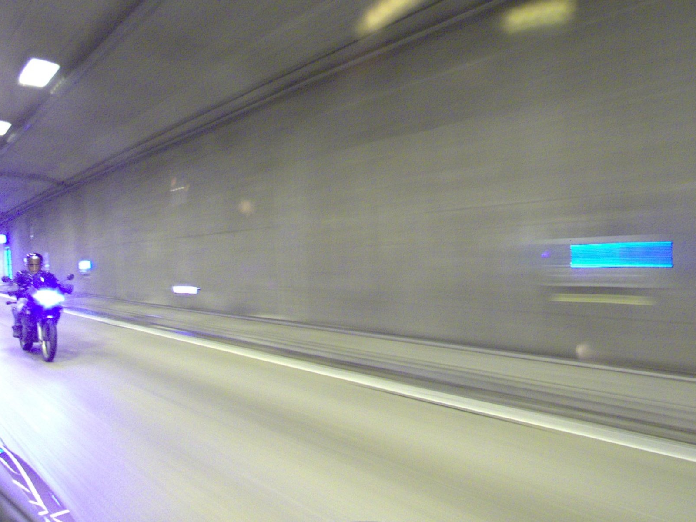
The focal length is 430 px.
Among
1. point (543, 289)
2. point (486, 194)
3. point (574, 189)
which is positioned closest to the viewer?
point (574, 189)

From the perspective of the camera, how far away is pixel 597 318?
5045 millimetres

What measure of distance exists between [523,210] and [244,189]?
21.7 feet

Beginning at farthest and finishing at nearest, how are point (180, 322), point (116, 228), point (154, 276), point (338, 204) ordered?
point (116, 228), point (154, 276), point (180, 322), point (338, 204)

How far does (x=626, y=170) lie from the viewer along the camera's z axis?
4.82m

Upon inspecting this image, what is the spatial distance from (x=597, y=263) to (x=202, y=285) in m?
9.62

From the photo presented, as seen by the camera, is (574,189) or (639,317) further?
(574,189)

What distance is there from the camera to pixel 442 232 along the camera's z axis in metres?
6.50

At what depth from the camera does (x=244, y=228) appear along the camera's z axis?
10.2 meters

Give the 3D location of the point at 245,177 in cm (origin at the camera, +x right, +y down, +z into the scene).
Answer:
(-235, -188, 1018)

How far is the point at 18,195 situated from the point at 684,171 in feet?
94.1

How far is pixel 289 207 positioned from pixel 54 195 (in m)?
18.8

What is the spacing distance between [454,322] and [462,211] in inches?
62.6

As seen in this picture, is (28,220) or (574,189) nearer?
(574,189)

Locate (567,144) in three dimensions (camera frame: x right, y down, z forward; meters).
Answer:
(2.73, -1.40, 5.26)

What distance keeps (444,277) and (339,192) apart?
2633mm

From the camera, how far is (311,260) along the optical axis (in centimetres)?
863

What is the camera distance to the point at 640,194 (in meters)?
4.76

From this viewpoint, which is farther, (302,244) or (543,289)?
(302,244)

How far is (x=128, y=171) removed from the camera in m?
15.1

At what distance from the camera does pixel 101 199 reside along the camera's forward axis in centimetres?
1723

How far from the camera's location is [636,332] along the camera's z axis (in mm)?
4787

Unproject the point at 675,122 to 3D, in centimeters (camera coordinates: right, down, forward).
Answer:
(351, -144, 447)
